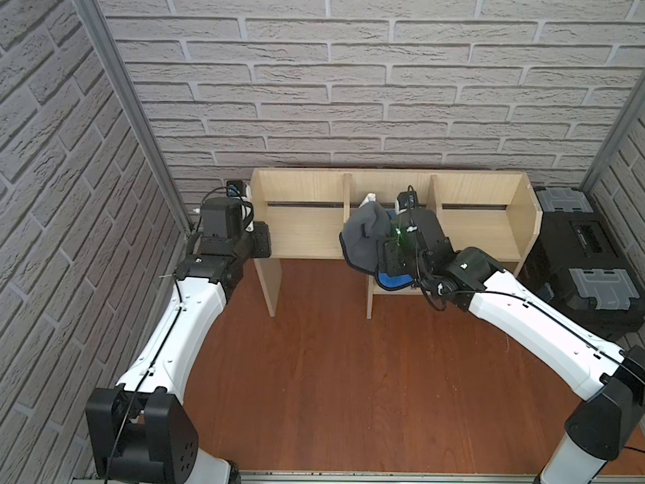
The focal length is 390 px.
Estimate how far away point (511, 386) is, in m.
0.92
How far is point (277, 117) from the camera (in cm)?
99.0
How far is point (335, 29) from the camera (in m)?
0.83
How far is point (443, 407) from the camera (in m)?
0.89
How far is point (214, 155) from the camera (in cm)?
107.5
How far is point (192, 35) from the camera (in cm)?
84.1
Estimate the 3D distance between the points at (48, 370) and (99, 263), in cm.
23.8
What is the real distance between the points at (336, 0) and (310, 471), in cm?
95.7
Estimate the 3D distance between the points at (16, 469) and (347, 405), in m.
0.59
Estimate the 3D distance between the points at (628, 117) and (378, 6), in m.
0.65
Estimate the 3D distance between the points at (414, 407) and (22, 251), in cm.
79.7
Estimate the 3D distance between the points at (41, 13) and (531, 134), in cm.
106.6
